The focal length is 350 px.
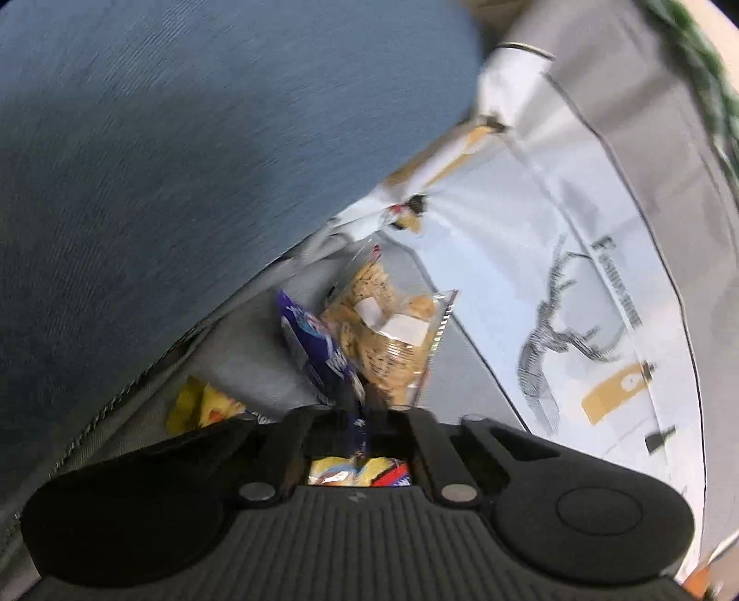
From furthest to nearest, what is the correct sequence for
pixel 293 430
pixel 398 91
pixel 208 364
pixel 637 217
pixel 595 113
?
pixel 637 217
pixel 595 113
pixel 208 364
pixel 398 91
pixel 293 430

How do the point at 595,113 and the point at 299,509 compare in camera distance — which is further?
the point at 595,113

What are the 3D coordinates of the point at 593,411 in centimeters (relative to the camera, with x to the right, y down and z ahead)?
(34.8, 15.0, 41.1)

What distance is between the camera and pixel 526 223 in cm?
35.8

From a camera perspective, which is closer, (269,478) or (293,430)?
(269,478)

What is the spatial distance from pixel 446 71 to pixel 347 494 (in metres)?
0.238

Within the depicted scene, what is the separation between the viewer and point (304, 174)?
11.1 cm

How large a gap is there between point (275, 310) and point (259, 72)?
16.2cm

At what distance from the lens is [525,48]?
212mm

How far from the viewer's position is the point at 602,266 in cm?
34.8

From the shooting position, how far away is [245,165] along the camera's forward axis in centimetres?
8.5

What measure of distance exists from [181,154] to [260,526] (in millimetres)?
79

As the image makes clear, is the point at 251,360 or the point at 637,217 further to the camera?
the point at 637,217

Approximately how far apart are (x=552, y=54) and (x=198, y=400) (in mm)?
396

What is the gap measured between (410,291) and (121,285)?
0.249 metres

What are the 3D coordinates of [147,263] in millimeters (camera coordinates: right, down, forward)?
(-51, -11, 70)

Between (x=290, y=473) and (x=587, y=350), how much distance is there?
45.6 cm

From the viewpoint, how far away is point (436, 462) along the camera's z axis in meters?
0.072

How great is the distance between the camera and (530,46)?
0.692 ft

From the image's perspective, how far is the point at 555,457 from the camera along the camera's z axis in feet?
0.226

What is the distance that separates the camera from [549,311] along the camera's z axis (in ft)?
1.282

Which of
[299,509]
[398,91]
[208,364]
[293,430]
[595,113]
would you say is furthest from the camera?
[595,113]

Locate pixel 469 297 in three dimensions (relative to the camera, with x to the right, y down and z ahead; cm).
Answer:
(11.1, -1.3, 34.0)
